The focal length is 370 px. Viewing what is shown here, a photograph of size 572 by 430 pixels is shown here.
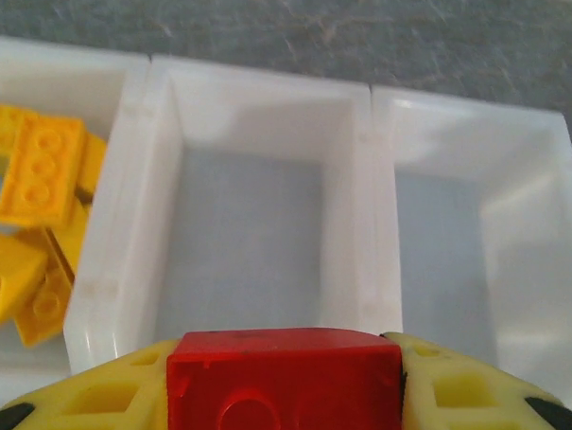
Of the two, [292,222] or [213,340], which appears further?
[292,222]

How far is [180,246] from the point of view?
0.787 feet

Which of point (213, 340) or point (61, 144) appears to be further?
point (61, 144)

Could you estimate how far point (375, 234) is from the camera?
0.178m

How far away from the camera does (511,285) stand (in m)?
0.249

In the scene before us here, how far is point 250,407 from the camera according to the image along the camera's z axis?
0.067 meters

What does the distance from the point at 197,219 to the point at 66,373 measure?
0.113 m

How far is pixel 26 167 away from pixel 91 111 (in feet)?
0.157

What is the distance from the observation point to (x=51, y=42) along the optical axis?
286mm

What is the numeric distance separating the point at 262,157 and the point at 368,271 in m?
0.131

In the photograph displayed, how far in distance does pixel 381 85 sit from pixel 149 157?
0.709 ft

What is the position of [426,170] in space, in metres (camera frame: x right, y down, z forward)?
(0.105, -0.033, 0.277)

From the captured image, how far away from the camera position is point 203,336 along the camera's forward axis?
0.088 m

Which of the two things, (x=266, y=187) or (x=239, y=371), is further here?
(x=266, y=187)

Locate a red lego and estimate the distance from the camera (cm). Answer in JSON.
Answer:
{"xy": [286, 390], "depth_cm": 6.8}

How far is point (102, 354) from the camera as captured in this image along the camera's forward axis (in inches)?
6.04

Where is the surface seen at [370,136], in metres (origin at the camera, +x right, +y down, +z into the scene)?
(0.045, -0.042, 0.199)

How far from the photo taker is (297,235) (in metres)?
0.253
